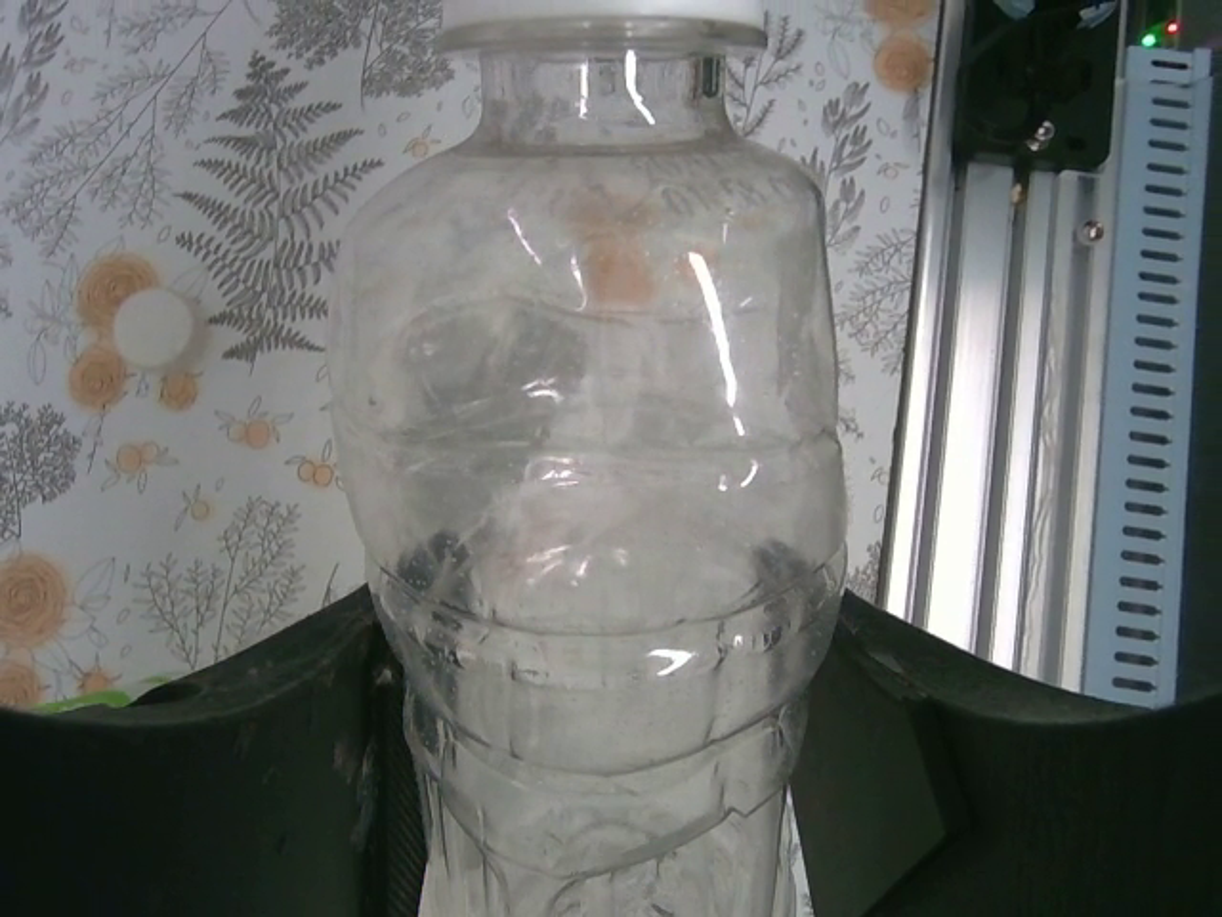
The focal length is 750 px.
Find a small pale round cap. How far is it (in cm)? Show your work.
Pixel: (155, 319)
Opposite edges: (154, 289), (154, 369)
Apparent size = 369 - 289 = 80 px
Actual size ~ 3.9 cm
Distance from the camera = focal length * actual size / apparent size = 750 * 3.9 / 80 = 36.6 cm
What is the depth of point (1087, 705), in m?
0.07
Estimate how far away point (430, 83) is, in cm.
36.5
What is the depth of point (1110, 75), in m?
0.35
